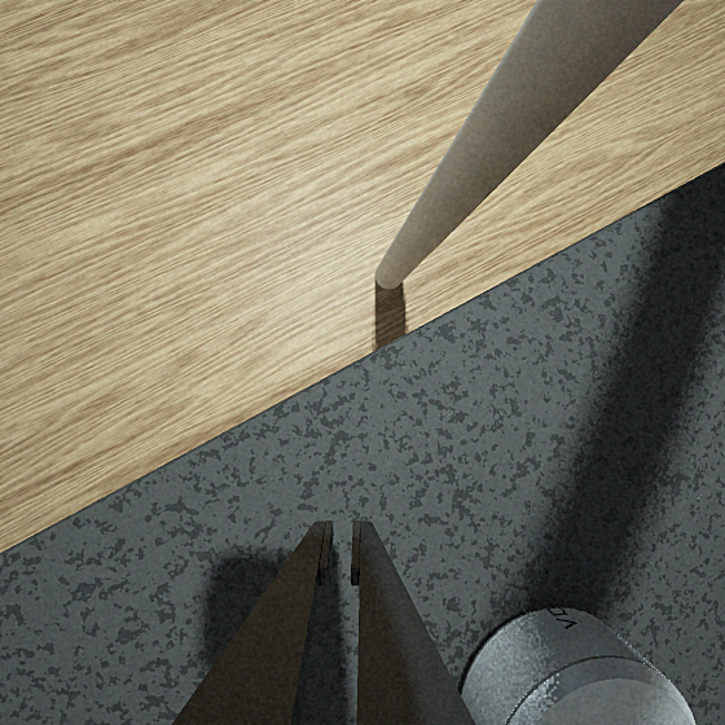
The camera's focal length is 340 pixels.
Tell me the distance between the surface at <264, 263> and the surface at <130, 26>. Report lengths in inches. Digits only.
31
What's the distance from my viewpoint to the surface at <14, 183> in inches? Digits only.
38
Distance, the surface at <165, 356> to the surface at <113, 88> in inches? Digits only.
31
Find the depth of the surface at <109, 473>. Report lengths in inches. Digits only.
39
How far does the surface at <165, 356> lie from the point of view of this shot in inches? Digits only.
40
depth from camera for the surface at <113, 88>
Report lengths in inches. Digits only.
39
